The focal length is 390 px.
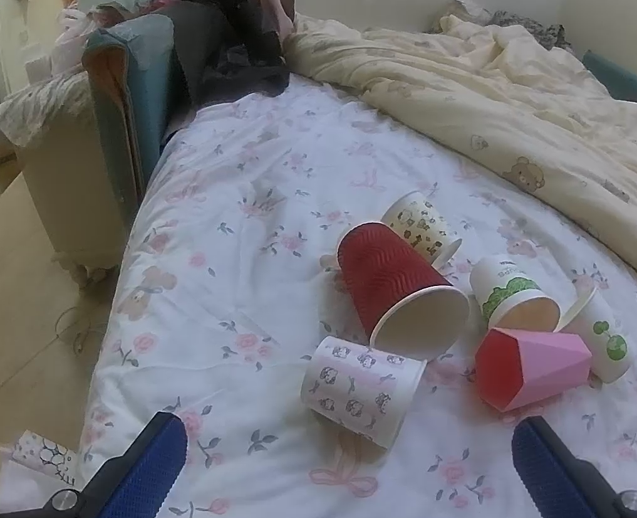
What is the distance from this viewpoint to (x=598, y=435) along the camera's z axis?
0.253 metres

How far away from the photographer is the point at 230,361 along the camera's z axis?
11.73 inches

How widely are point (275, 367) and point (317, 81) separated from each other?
2.586ft

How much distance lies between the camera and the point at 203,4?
0.748 meters

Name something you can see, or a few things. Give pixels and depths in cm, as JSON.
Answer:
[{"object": "red ribbed paper cup", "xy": [396, 287], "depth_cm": 27.7}, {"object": "cartoon-print cup", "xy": [421, 224], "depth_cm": 38.4}, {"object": "green-leaf cup", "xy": [512, 296], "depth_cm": 29.8}, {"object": "cream bear-print duvet", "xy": [596, 124], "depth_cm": 72.6}, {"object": "small pink-print cup", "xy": [361, 391], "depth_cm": 23.0}, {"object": "green globe", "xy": [605, 340], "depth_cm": 28.2}]

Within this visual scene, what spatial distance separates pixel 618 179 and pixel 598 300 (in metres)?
0.361

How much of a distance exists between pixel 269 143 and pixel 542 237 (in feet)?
1.363

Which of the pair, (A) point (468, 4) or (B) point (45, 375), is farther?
(A) point (468, 4)

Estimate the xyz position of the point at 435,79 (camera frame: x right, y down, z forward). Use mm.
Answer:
(223, -362, 686)

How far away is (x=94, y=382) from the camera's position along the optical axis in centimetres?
26.5

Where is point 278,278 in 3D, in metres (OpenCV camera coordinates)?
(-0.039, 0.019, 0.375)

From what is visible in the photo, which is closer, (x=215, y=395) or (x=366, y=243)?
(x=215, y=395)

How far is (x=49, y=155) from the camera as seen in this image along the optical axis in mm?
655

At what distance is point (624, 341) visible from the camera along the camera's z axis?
10.91 inches

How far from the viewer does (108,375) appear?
0.865ft

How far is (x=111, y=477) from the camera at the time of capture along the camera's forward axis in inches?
2.80

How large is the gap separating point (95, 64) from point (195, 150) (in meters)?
0.199

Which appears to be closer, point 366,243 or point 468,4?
point 366,243
